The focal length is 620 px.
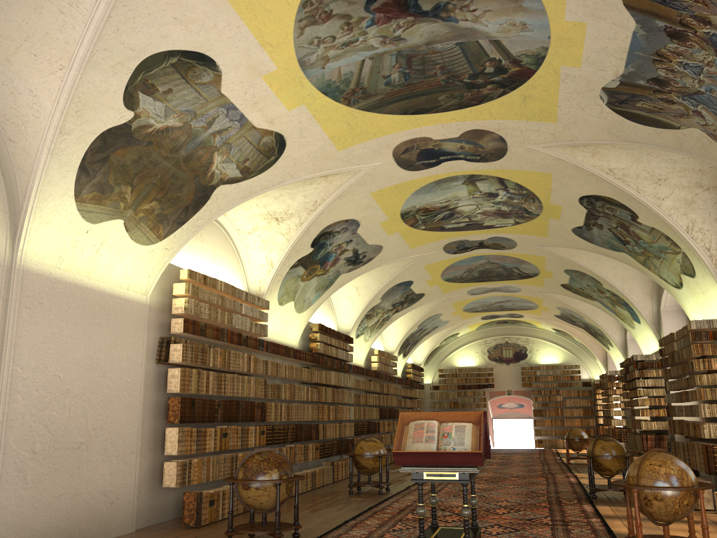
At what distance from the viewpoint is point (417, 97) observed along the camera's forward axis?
1111cm

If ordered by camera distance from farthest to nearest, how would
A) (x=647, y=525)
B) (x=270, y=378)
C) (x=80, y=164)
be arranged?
(x=270, y=378)
(x=647, y=525)
(x=80, y=164)

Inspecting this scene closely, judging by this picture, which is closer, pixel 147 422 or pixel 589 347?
pixel 147 422

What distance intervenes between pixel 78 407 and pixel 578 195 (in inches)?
455

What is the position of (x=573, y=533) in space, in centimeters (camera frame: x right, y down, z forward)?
(349, 409, 1008)

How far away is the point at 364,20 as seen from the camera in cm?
892

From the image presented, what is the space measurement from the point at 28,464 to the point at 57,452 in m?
0.56

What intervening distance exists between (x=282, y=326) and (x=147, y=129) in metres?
9.11

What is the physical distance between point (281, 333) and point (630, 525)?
1107 cm

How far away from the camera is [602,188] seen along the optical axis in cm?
1372

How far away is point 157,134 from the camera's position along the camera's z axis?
967 cm

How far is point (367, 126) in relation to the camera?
11938mm

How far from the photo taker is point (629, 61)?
29.3 ft

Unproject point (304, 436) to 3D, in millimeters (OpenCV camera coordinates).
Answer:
(-1533, 4368, 17541)

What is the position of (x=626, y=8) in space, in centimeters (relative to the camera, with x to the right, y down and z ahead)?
(340, -347, 788)

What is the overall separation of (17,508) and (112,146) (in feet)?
17.2

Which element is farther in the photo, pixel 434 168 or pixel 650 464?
pixel 434 168

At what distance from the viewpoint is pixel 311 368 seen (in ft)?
64.1

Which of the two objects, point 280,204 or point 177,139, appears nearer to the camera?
point 177,139

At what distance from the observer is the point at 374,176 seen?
14161 millimetres

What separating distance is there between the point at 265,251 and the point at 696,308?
10.9 metres

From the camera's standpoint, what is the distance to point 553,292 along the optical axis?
26680mm

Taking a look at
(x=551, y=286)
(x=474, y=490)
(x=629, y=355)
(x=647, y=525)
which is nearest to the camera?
(x=474, y=490)
